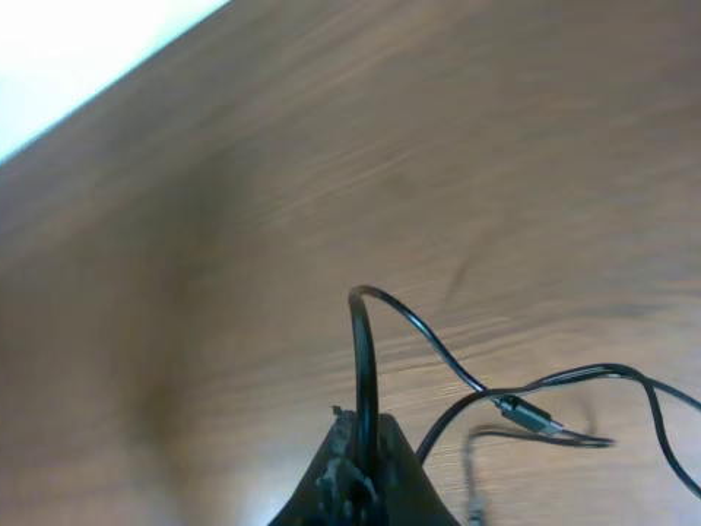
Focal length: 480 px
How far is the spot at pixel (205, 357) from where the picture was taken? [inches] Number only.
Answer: 20.1
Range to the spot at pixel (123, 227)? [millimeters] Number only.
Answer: 574
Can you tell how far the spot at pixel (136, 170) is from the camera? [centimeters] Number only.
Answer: 56.8
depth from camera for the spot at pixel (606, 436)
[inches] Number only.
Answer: 13.3
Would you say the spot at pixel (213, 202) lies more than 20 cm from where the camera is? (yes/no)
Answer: Yes
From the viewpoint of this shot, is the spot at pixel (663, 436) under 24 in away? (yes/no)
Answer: Yes
